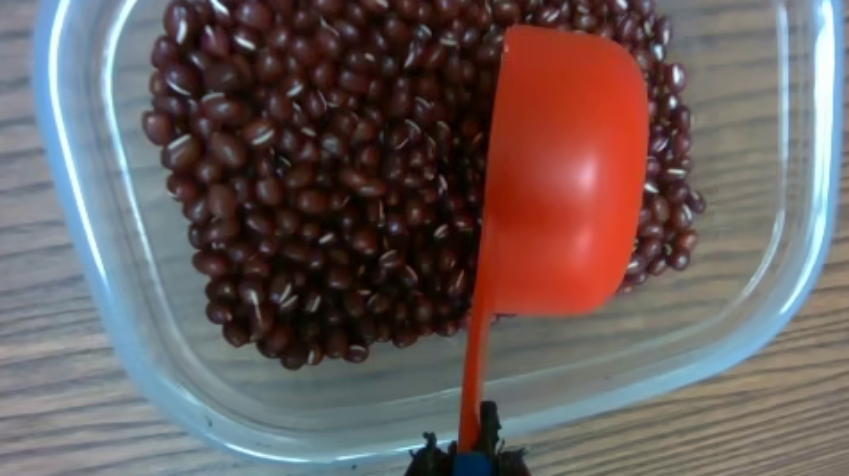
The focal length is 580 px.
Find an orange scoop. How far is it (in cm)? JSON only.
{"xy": [571, 107], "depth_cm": 11.0}
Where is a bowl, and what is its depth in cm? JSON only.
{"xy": [750, 0], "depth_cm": 19.8}
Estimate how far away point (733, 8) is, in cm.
19.8
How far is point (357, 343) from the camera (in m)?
0.153
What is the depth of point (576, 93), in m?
0.111
